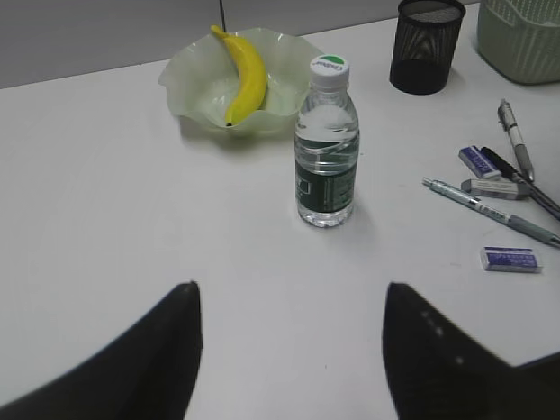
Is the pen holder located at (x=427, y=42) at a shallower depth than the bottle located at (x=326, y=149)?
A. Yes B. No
B. No
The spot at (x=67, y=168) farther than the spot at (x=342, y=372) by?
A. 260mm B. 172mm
B. 172mm
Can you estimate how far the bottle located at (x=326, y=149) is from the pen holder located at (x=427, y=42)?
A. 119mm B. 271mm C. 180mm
B. 271mm
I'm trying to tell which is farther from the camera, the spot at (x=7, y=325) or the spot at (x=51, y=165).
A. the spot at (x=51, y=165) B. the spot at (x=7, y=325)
A. the spot at (x=51, y=165)
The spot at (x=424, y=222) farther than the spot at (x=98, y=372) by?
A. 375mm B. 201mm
A. 375mm
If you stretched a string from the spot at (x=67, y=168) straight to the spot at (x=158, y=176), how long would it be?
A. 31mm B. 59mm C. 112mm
C. 112mm
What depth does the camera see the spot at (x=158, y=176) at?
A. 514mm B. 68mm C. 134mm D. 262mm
A. 514mm
